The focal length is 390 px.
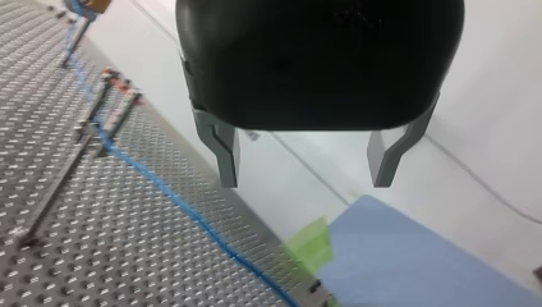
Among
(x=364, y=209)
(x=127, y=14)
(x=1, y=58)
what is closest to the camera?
(x=1, y=58)

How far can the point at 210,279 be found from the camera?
0.45 metres

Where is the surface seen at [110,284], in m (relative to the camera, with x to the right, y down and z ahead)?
(-0.148, 0.107, 0.351)

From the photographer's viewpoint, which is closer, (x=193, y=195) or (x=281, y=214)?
(x=193, y=195)

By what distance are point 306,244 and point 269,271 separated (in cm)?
12.6

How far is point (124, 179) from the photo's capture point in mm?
498

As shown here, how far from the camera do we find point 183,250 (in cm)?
46.4

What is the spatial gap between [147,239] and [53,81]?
31.6cm

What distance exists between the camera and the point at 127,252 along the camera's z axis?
0.40 m

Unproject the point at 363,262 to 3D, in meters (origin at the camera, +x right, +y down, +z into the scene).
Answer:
(0.199, 0.219, 0.877)

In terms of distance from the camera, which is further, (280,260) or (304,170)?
(304,170)

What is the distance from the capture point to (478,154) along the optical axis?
3.686 ft

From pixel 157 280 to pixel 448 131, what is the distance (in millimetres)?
1012

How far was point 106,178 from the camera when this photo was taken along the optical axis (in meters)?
0.47

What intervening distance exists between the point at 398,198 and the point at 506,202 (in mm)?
290

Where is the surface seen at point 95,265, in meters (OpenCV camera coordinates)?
(-0.164, 0.091, 0.356)

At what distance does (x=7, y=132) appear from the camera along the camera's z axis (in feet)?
1.37

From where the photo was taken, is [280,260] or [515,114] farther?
[515,114]

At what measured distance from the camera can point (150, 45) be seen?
1.32 meters

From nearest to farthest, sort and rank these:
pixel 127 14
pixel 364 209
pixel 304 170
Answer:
pixel 364 209, pixel 304 170, pixel 127 14

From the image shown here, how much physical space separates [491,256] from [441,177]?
25.9 centimetres

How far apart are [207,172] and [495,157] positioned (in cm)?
85.4

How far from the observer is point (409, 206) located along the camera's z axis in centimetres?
118.2
